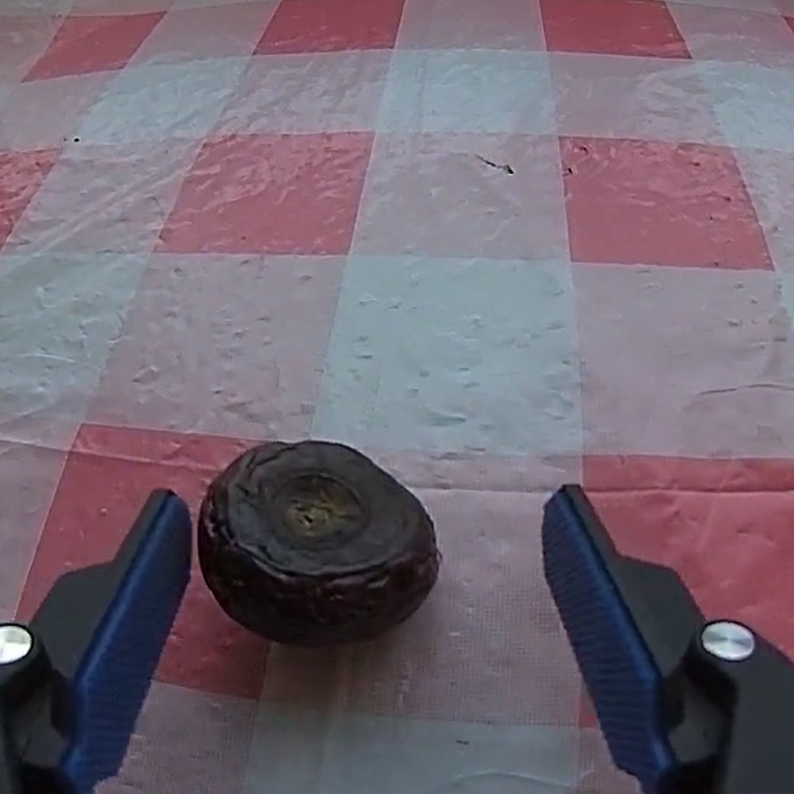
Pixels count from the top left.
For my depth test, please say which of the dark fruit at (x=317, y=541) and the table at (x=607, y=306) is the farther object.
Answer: The table
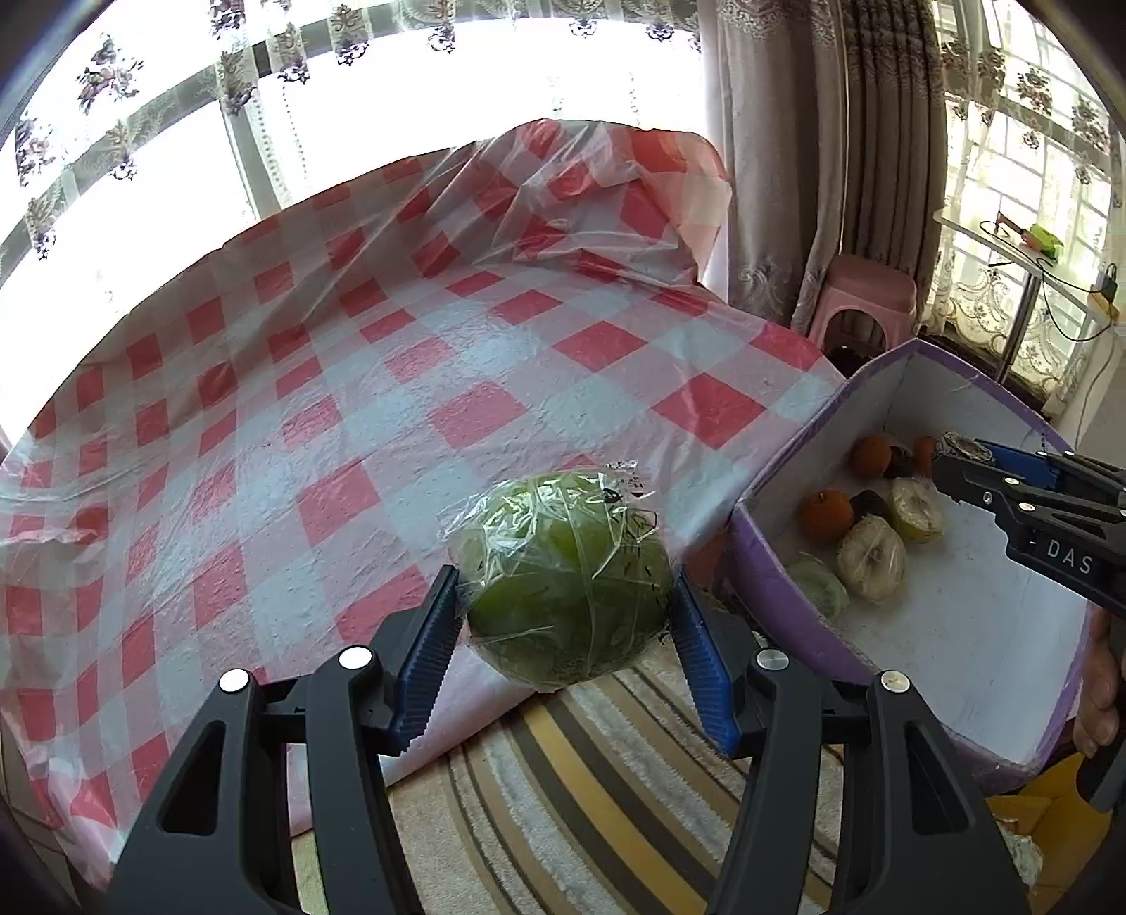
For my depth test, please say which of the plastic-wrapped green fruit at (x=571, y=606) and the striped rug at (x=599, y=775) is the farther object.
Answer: The striped rug
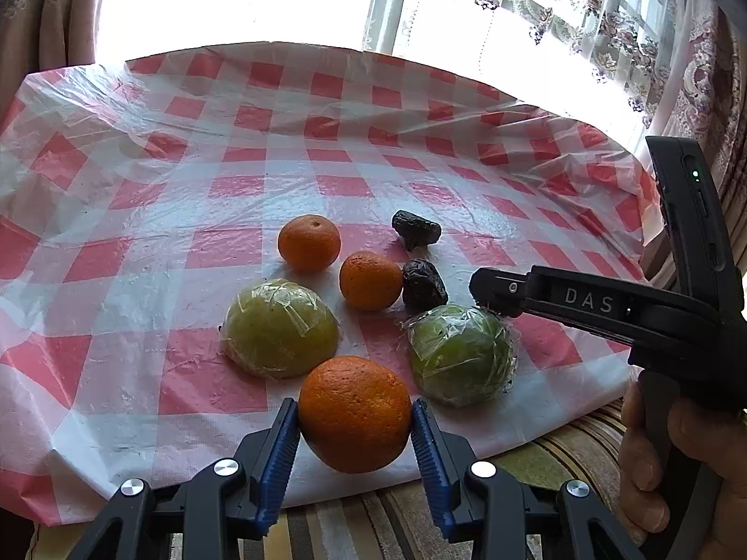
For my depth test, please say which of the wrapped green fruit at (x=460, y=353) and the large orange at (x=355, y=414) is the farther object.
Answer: The wrapped green fruit
